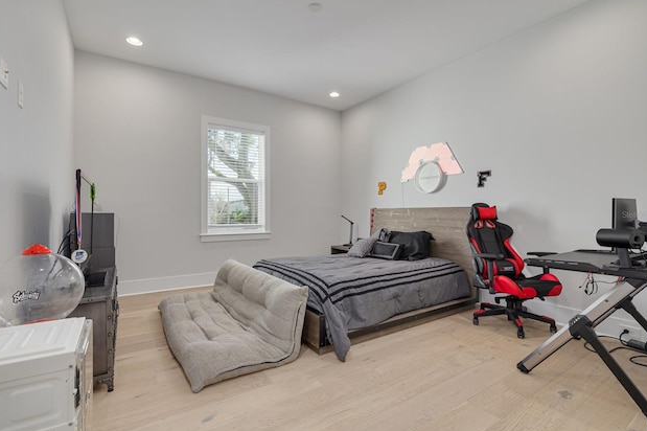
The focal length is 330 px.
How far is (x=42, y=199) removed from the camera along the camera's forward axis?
7.17ft

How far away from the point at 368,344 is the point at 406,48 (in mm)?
3208

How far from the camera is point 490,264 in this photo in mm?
2901

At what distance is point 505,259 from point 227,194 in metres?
3.70

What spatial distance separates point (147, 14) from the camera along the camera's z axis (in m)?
3.10

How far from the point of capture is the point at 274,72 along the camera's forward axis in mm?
4357

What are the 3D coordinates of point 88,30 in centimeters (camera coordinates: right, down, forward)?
(-244, -192, 339)

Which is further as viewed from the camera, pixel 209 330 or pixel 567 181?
pixel 567 181

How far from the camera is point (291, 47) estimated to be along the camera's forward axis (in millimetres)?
3707

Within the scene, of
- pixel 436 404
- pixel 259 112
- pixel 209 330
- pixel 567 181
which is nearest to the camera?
pixel 436 404

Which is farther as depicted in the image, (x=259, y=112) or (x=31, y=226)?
(x=259, y=112)

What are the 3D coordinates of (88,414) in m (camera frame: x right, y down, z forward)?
(-0.82, 0.69, 1.14)

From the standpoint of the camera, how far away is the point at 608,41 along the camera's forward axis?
9.12ft

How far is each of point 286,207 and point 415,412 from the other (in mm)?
3937

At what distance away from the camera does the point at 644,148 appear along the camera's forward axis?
259 centimetres

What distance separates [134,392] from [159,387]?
0.13 metres

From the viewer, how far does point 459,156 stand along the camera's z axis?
3959 mm

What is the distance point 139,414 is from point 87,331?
958 mm

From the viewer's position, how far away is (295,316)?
2369 millimetres

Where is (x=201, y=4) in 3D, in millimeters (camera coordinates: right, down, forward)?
(-1106, -1908, 2951)

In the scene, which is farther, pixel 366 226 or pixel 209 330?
pixel 366 226

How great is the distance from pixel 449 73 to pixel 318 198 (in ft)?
9.00

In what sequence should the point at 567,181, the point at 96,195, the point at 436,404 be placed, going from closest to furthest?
the point at 436,404 → the point at 567,181 → the point at 96,195
